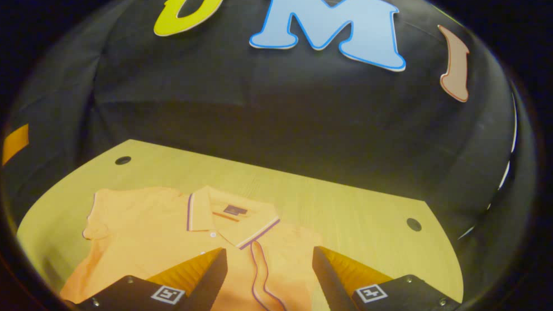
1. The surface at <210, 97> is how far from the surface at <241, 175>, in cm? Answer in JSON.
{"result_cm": 23.6}
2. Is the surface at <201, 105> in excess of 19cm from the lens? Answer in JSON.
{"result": true}
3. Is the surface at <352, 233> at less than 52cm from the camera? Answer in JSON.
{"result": true}
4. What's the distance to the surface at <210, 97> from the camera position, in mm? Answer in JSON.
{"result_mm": 410}
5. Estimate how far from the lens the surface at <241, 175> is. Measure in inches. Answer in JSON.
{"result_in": 16.8}
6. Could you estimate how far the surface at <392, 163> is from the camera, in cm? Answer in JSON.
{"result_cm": 40.8}
